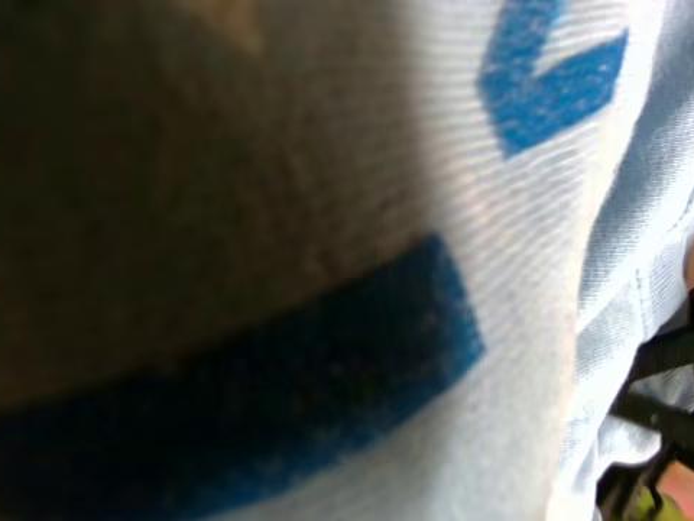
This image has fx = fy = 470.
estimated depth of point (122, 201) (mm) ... 50
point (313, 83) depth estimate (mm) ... 59
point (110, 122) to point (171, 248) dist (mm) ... 14
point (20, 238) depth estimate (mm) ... 47
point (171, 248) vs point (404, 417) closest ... point (171, 248)
